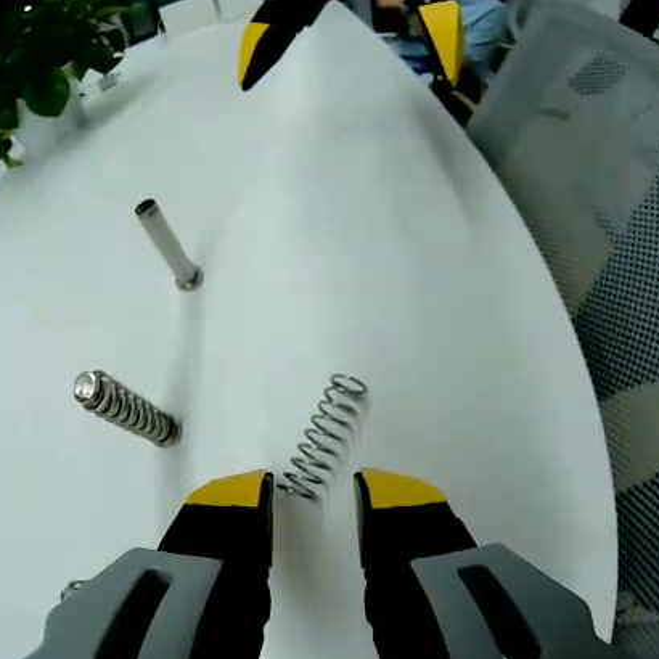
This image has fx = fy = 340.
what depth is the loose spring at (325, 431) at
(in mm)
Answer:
Maybe 135 mm.
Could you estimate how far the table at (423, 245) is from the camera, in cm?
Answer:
Approximately 18.0 cm.
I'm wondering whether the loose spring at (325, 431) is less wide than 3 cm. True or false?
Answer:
true
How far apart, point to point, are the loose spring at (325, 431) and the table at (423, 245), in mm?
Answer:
I'd say 114 mm.
